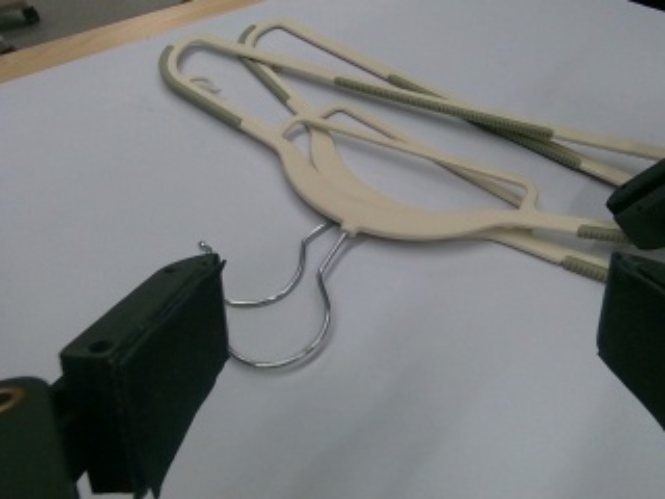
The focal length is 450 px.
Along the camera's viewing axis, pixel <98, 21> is 178.9 cm out.
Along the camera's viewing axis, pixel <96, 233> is 23.3 cm out.
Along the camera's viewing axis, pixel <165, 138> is 28.5 cm out.
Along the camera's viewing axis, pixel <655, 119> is 28.7 cm out.
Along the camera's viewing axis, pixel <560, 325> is 18.9 cm out.
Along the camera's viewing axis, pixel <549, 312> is 19.3 cm out.
